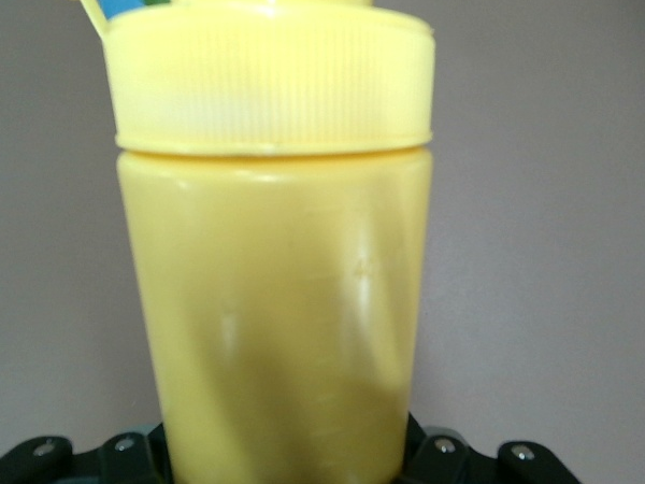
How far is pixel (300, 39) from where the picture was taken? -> Close to 59 mm.
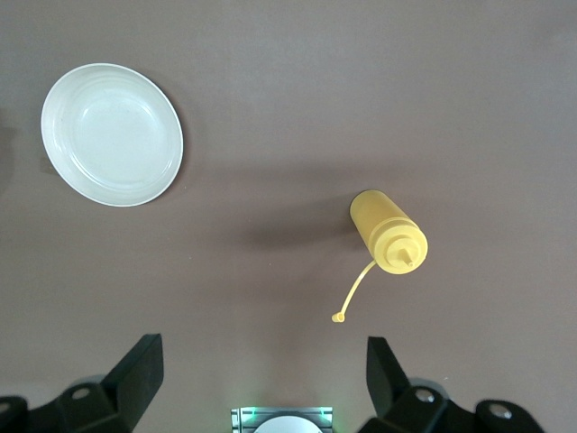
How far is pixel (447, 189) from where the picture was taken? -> Close to 541 mm.
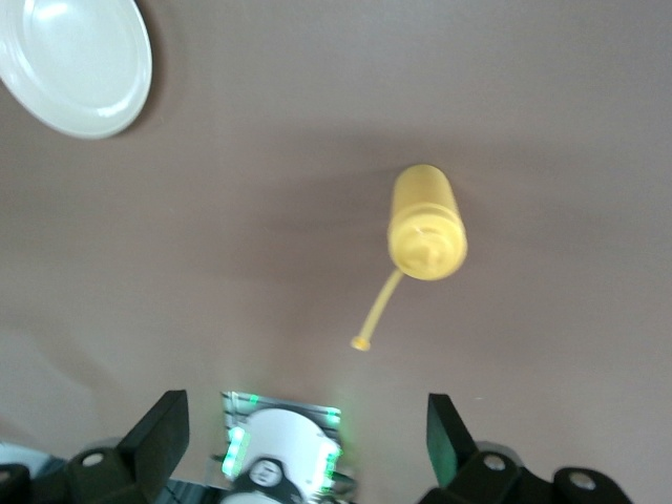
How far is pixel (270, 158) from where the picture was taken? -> Close to 493 mm.
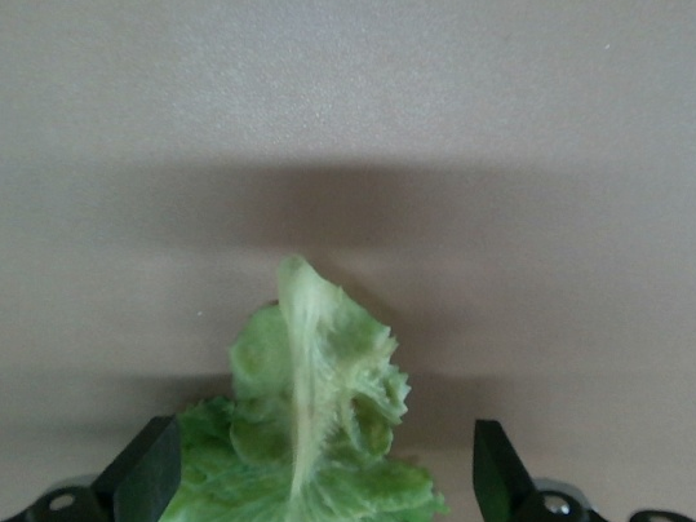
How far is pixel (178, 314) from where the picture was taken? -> Close to 178 mm.
